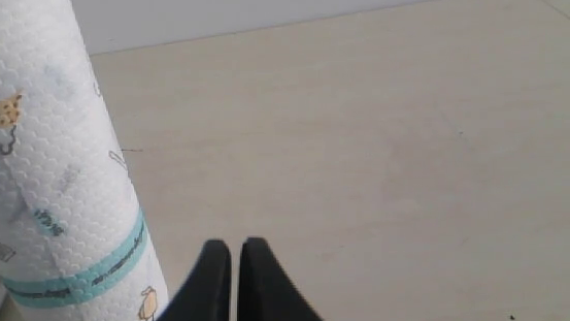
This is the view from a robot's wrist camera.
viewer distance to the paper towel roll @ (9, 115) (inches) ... 8
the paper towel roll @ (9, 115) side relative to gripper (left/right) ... left
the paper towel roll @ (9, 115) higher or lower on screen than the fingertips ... higher
